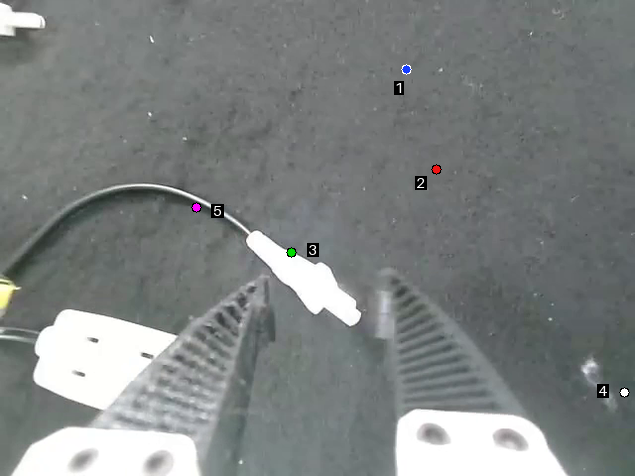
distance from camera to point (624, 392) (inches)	6
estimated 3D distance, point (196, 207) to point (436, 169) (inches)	4
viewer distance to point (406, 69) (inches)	8
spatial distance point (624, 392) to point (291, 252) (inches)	5
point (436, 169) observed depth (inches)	8
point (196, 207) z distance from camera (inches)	8
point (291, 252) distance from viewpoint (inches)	7
